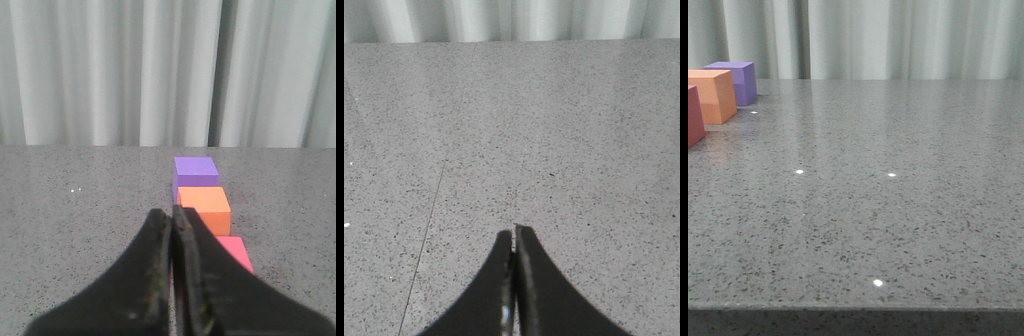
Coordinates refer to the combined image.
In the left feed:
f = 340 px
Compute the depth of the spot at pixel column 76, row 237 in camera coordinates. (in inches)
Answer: It's 17.9 inches away.
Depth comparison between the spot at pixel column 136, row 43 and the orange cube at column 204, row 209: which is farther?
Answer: The spot at pixel column 136, row 43 is deeper.
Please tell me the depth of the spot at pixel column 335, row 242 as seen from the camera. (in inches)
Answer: Close to 18.4 inches.
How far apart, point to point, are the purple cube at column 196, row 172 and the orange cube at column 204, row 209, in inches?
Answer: Looks like 3.9 inches.
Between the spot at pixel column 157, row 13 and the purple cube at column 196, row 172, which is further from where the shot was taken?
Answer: I think the spot at pixel column 157, row 13.
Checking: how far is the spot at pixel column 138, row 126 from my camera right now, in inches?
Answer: It's roughly 29.0 inches from the lens.
